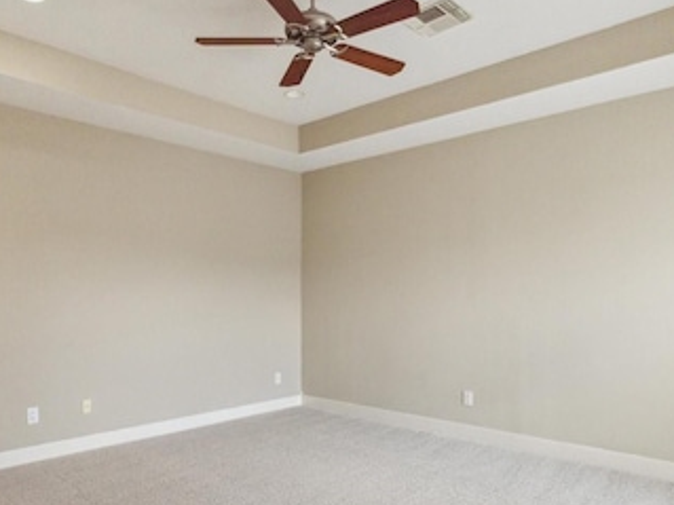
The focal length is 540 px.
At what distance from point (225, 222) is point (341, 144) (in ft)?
4.62

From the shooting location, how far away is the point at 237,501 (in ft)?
10.6

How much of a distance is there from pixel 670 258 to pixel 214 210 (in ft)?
12.9

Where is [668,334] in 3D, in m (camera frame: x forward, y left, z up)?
(3.77, -2.32, -0.59)

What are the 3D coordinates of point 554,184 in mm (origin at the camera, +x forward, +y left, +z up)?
(4428, -1735, 511)

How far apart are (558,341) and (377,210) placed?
7.26ft

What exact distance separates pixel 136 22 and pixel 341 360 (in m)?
3.68

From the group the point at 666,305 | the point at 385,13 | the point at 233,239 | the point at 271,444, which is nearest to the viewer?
the point at 385,13

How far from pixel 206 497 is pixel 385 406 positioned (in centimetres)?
244

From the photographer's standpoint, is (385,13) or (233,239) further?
(233,239)

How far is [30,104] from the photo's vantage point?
4154 mm

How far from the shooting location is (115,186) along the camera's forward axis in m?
4.76

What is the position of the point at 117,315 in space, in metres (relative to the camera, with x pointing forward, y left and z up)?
(4.69, 1.92, -0.58)

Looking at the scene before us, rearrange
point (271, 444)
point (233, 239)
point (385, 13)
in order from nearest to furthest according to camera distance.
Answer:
point (385, 13) → point (271, 444) → point (233, 239)

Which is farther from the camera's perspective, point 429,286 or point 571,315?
point 429,286

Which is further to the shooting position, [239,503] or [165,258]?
[165,258]

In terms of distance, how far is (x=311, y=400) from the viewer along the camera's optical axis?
6.03 m

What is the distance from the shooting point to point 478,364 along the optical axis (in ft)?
15.6

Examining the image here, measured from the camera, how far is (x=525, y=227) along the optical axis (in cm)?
458

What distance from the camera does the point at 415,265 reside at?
5.30 meters

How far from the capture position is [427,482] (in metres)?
3.60

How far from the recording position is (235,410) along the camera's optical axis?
5.47 m

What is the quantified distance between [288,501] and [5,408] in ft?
7.68
